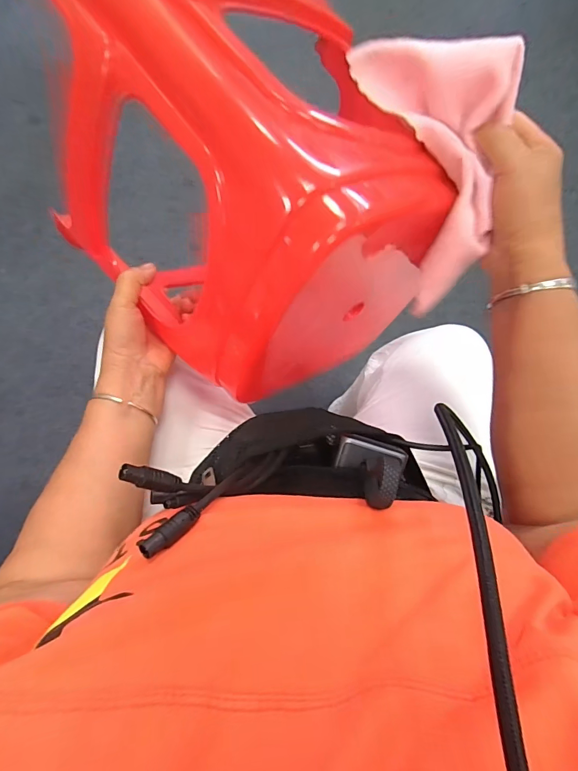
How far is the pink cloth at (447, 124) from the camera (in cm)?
30.4
